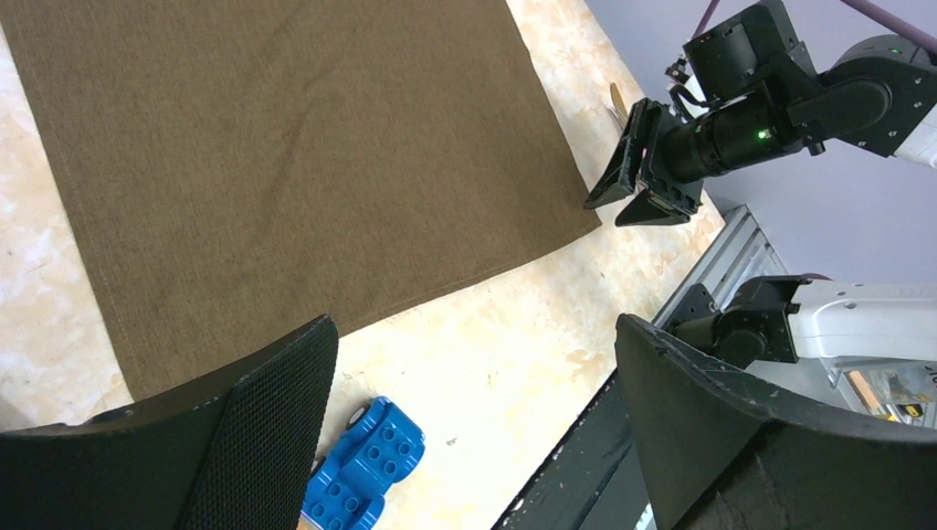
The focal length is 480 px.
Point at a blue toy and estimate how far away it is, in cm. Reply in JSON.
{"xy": [376, 455], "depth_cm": 33.4}
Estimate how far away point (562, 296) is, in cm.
51.4
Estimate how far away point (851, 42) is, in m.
0.57
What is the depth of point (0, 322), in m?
0.28
